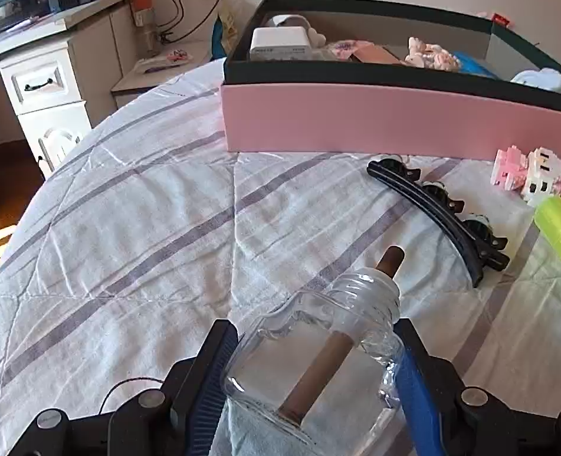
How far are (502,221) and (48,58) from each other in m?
1.08

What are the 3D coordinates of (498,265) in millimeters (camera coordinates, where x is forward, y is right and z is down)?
(146, 100, 17)

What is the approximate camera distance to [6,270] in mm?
155

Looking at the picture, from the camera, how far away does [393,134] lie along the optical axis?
0.21 metres

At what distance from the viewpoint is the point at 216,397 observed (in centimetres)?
9.0

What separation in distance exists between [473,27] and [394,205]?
12.86 inches

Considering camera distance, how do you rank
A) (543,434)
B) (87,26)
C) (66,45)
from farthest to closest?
1. (87,26)
2. (66,45)
3. (543,434)

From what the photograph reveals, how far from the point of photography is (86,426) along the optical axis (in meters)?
0.07

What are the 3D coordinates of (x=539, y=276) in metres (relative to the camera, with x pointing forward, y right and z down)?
(0.145, 0.127, 0.024)

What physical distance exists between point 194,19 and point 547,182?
1.36m

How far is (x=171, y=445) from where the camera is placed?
63 mm

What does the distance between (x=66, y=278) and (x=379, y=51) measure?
0.25 m

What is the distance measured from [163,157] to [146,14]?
1.20m

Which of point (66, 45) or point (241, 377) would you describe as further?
point (66, 45)

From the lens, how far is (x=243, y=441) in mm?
103

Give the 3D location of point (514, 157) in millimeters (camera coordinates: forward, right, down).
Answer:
(186, 142, -44)

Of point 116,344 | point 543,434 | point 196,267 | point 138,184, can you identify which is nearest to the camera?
point 543,434

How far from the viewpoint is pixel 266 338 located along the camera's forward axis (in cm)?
10.9

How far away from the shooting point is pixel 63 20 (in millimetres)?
711

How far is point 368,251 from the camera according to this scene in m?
0.16

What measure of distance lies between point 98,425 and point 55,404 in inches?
2.52

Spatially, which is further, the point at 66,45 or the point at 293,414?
the point at 66,45

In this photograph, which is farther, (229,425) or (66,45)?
(66,45)
